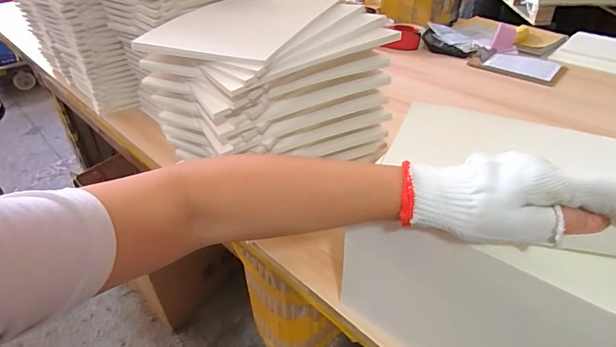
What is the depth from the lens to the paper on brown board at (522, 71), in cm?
102.3
